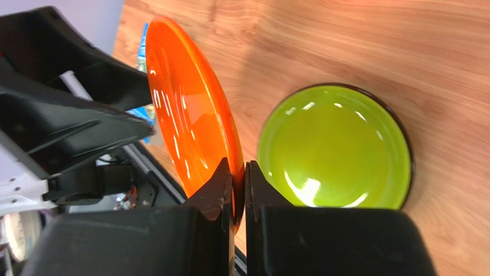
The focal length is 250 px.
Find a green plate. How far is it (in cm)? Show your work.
Position in the image: (335, 159)
Edges: (259, 143), (409, 147)
Size in the image = sqrt((409 - 259)**2 + (147 - 143)**2) = 150 px
Physical size ~ 14.7 cm
Distance = focal length * physical size / size in the image = 250 * 14.7 / 150 = 24.5 cm
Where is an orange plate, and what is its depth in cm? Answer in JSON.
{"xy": [194, 118], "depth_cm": 19.1}
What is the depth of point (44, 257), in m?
0.031
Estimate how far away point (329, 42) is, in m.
0.264
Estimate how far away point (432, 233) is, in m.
0.207
